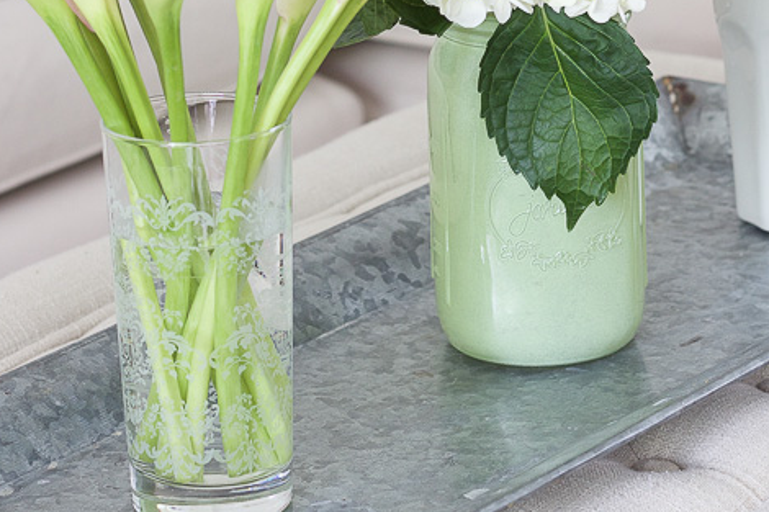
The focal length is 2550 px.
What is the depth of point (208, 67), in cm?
159.2
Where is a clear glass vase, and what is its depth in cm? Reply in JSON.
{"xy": [205, 318], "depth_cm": 89.5}
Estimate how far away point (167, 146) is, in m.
0.881
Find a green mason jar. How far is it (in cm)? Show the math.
Location: (521, 239)
Edge pixels: (429, 59), (589, 360)
Apparent size = √((589 - 429)² + (360 - 59)²) = 341 px
Actual size ≈ 13.7 cm
Distance = focal length × actual size / apparent size = 2550 × 13.7 / 341 = 102.4 cm
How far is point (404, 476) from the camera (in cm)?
94.5
